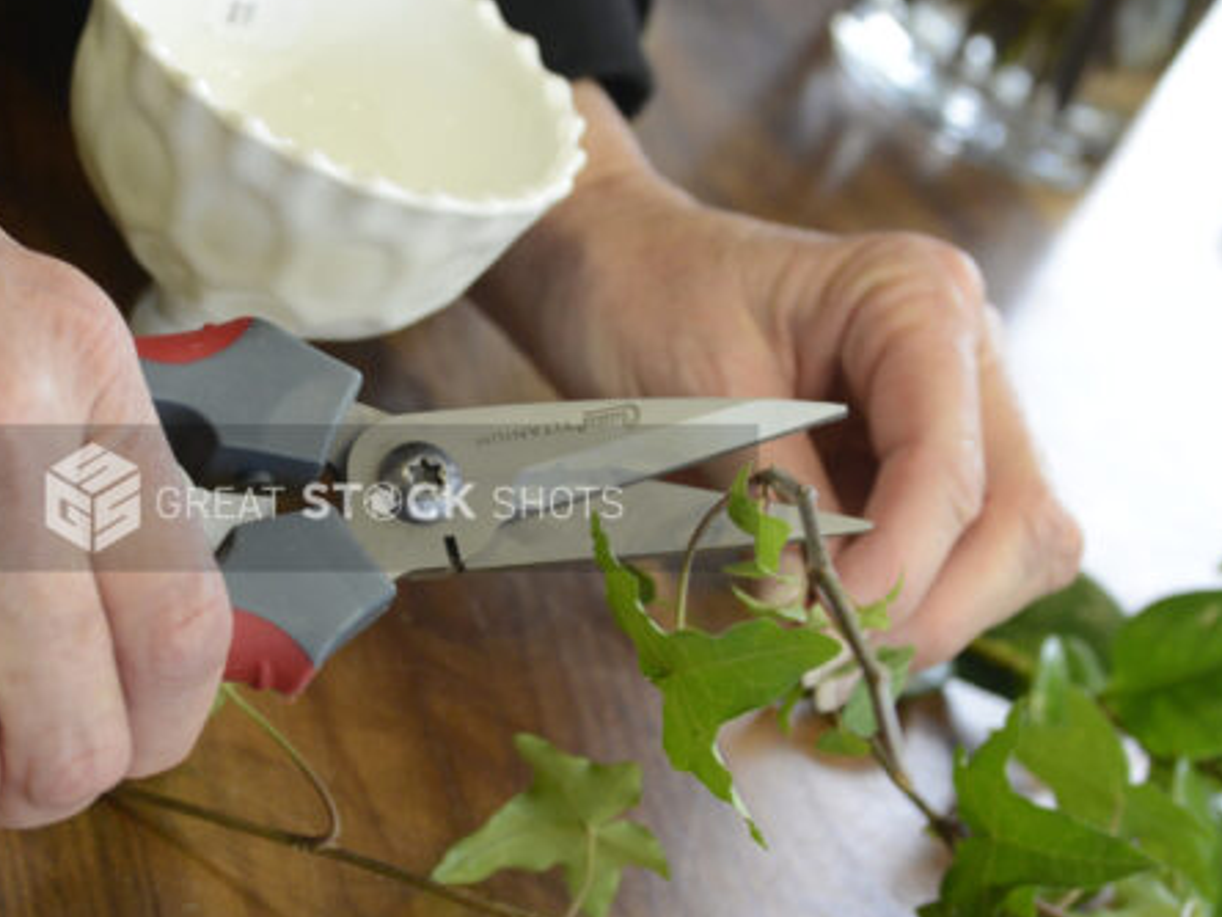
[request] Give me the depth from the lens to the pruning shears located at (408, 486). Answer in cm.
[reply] 41.5 centimetres
